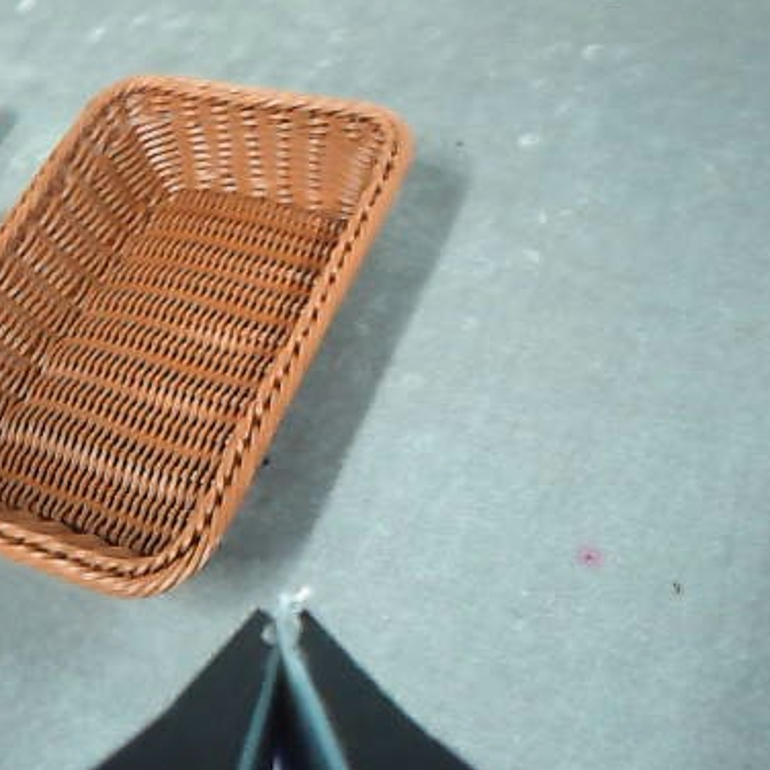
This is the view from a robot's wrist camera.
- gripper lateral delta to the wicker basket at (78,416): Left 0.111 m.
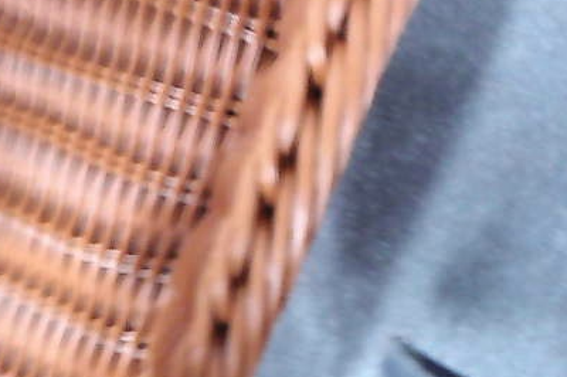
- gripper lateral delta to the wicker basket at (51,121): Left 0.040 m.
